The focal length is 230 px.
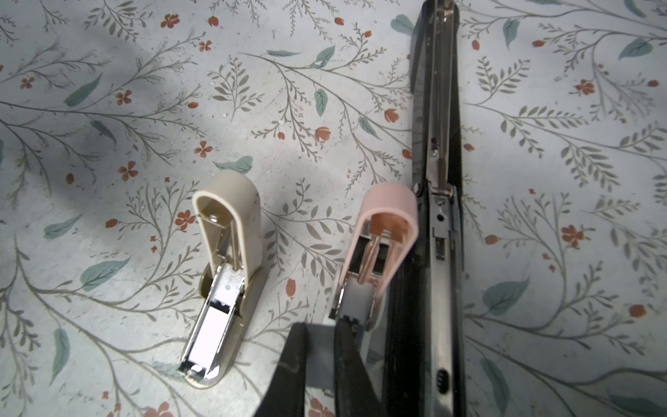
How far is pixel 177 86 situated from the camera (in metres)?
0.189

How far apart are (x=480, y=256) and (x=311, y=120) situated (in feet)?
0.469

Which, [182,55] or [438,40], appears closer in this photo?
[438,40]

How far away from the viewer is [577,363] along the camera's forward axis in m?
0.129

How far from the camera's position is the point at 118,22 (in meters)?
0.210

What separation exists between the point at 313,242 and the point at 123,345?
4.90 inches

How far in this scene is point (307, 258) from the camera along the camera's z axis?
0.149m

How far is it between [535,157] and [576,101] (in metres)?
0.060

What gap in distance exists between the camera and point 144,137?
0.176 metres

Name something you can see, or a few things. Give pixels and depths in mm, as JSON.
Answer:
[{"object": "long black stapler", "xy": [438, 144], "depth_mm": 137}, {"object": "small pink stapler", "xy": [382, 231], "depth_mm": 93}]

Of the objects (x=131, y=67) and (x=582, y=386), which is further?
(x=131, y=67)

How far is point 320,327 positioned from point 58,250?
0.608ft

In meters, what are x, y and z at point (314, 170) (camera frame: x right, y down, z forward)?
(-0.005, -0.021, 0.165)

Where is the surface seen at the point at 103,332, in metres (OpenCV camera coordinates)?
(-0.130, 0.073, 0.140)

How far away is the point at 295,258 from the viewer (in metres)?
0.149

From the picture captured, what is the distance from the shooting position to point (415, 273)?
0.126 m

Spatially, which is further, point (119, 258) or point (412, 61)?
point (412, 61)

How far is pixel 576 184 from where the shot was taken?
0.515ft
